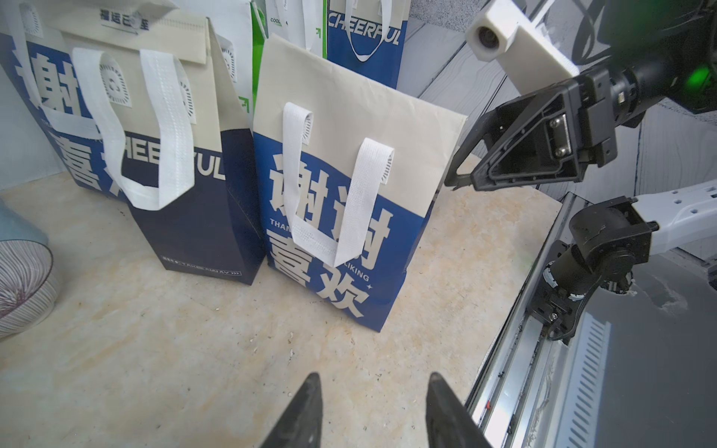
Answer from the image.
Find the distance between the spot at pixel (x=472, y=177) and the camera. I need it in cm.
about 19.5cm
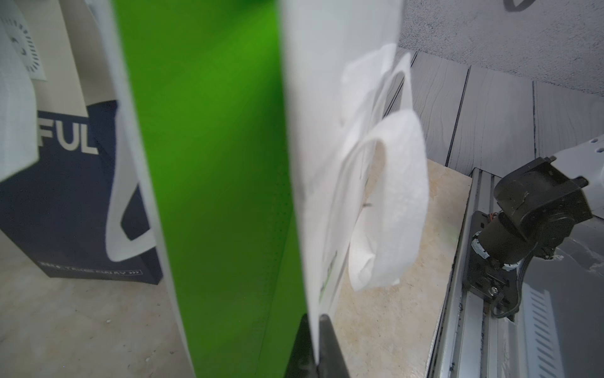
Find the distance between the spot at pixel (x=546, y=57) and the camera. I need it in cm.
about 42.5cm
